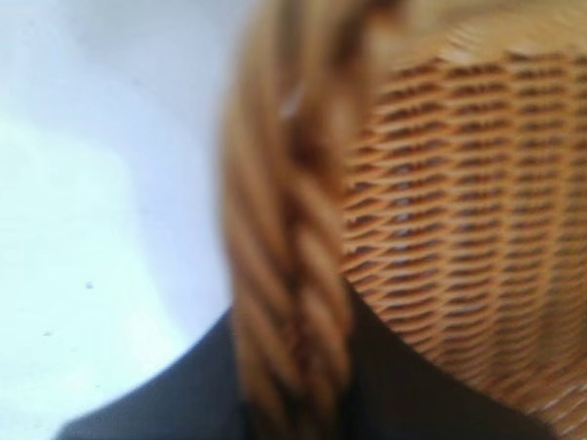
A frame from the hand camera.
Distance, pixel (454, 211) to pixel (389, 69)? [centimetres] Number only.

5

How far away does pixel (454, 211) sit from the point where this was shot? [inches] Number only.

6

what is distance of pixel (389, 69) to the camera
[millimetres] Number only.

139

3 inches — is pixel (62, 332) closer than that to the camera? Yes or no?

No

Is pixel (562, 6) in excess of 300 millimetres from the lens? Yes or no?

No

